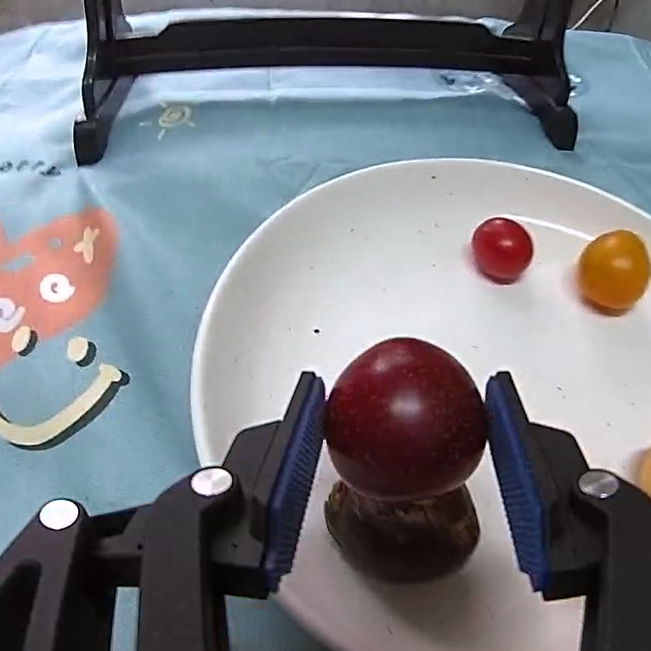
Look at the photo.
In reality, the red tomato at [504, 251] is 3 cm wide.
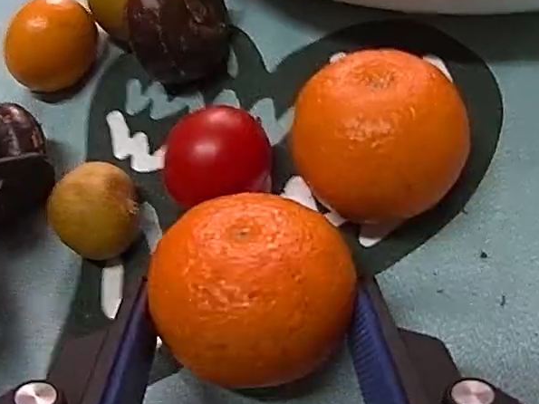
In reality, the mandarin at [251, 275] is 4 cm wide.
